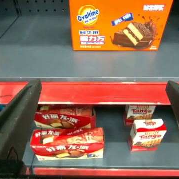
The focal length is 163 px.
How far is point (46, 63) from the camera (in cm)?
31.9
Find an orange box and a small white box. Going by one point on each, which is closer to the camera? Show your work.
Orange box: pixel (119, 25), depth ≈ 30.3 cm
Small white box: pixel (147, 134), depth ≈ 53.4 cm
Depths: 30.3 < 53.4
Answer: orange box
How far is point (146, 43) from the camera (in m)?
0.33
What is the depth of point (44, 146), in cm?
52.9
